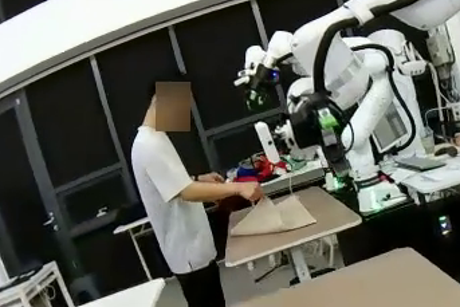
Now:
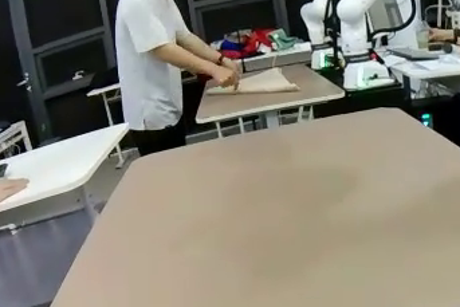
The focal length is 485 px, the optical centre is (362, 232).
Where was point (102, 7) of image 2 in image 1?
[116, 143]
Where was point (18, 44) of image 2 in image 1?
[39, 185]
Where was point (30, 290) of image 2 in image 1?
out of view
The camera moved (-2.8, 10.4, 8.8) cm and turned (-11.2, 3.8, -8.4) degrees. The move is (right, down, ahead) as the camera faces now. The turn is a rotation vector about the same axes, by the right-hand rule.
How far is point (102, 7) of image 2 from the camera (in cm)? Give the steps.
In image 1: (116, 143)
Lens distortion: too large to triangulate
Depth by eye ≈ 420.3 cm
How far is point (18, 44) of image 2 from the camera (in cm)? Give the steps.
In image 1: (39, 185)
Lens distortion: too large to triangulate
Depth by eye ≈ 408.2 cm
